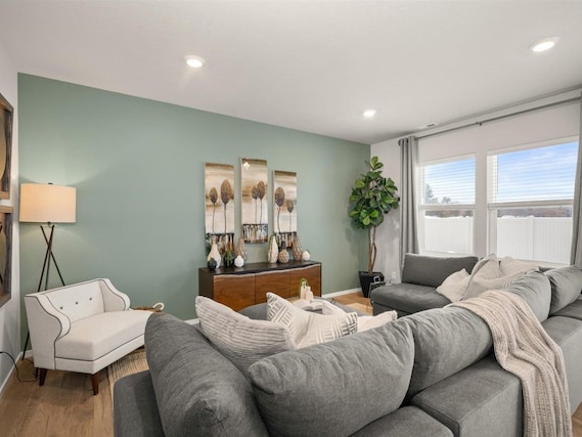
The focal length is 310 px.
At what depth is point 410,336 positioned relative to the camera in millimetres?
1094

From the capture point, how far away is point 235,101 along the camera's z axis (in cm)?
347

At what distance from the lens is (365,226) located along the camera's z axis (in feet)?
16.6

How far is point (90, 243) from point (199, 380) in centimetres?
286

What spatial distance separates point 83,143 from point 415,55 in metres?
3.20

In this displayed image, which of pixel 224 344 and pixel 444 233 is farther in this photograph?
pixel 444 233

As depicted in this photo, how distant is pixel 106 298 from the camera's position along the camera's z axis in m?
2.86

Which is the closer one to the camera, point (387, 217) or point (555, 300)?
point (555, 300)

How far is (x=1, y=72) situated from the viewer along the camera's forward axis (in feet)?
7.58

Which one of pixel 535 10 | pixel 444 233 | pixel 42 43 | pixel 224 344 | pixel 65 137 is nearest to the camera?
pixel 224 344

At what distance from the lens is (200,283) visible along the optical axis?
12.1 ft

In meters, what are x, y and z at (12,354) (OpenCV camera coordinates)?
(-2.32, 1.14, 2.57)

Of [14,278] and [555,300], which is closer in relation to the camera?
[555,300]

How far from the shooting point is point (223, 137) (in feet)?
12.9

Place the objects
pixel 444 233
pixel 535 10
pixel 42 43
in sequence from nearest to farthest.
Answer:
pixel 535 10, pixel 42 43, pixel 444 233

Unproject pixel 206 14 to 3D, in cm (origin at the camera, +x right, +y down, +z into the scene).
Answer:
(-55, -133, 200)

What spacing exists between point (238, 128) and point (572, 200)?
3.89 m

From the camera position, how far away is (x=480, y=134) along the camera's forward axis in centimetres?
397

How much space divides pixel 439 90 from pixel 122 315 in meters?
3.76

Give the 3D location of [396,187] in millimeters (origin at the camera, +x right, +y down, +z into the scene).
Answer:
(1711, -499, 4952)

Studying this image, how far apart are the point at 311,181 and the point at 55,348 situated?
359 centimetres

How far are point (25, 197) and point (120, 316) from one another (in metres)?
1.23

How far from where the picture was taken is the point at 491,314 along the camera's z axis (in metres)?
1.42
